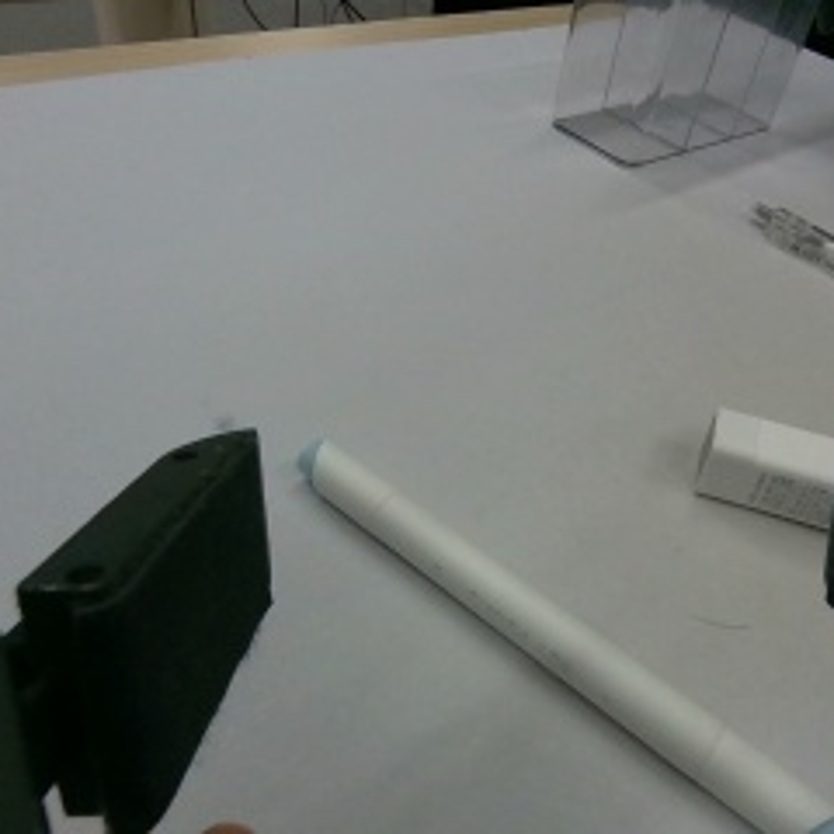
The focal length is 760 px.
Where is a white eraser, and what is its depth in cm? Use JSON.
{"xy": [769, 463], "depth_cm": 20.1}
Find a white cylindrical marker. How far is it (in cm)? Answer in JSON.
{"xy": [641, 703], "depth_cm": 15.6}
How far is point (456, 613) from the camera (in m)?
0.18
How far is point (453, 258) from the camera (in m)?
0.29
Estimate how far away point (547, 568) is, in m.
0.19
